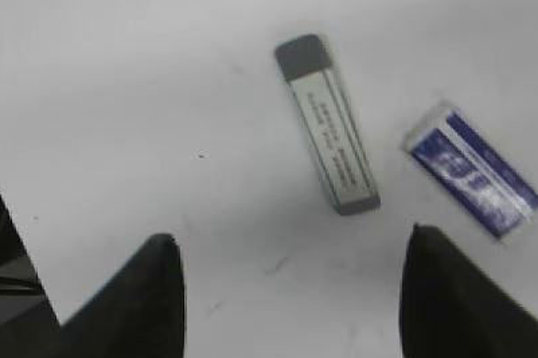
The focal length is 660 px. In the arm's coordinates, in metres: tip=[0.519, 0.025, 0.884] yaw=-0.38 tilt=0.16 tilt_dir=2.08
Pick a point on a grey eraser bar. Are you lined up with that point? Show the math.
Grey eraser bar: at (327, 124)
Going straight down, the gripper lands at: (326, 128)
Gap right in the picture ≈ 0.000 m
Gap up in the picture ≈ 0.001 m
Picture right, in the arm's axes = (cos(yaw), sin(yaw)) = (cos(-0.38), sin(-0.38)) = (0.929, -0.371)
Picture up, in the arm's axes = (-sin(yaw), cos(yaw)) = (0.371, 0.929)
Move = gap right × picture right + gap up × picture up = 0.000 × (0.929, -0.371) + 0.001 × (0.371, 0.929) = (0.000, 0.001) m
Goal = tip + move = (0.519, 0.025) + (0.000, 0.001) = (0.519, 0.026) m
Distance to move = √(0.000² + 0.001²) = 0.001 m
Lined up (within 0.02 m)? 0.001 < 0.02, so yes
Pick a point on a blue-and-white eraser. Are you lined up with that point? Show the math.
Blue-and-white eraser: at (475, 172)
Going straight down, the gripper lands at: (326, 128)
Gap right in the picture ≈ 0.048 m
Gap up in the picture ≈ -0.013 m
Picture right, in the arm's axes = (cos(yaw), sin(yaw)) = (cos(-0.38), sin(-0.38)) = (0.929, -0.371)
Picture up, in the arm's axes = (-sin(yaw), cos(yaw)) = (0.371, 0.929)
Move = gap right × picture right + gap up × picture up = 0.048 × (0.929, -0.371) + (-0.013) × (0.371, 0.929) = (0.040, -0.030) m
Goal = tip + move = (0.519, 0.025) + (0.040, -0.030) = (0.559, -0.005) m
Distance to move = √(0.040² + (-0.030)²) = 0.050 m
Lined up (within 0.02 m)? 0.050 ≥ 0.02, so no
